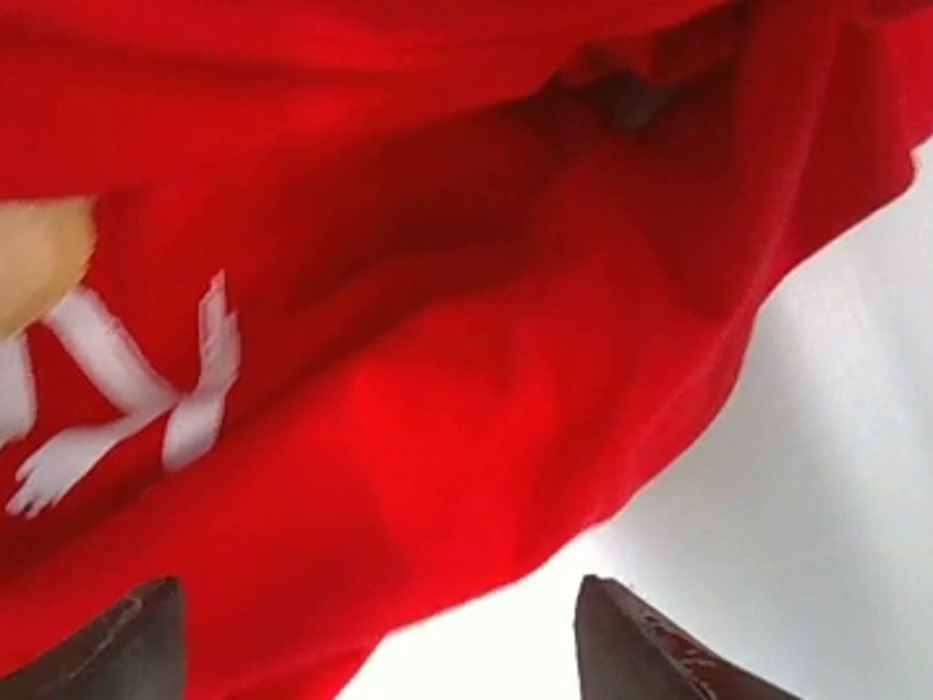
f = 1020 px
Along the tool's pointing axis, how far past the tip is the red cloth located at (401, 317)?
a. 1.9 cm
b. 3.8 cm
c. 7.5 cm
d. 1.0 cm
c.
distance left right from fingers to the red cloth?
0.4 cm right
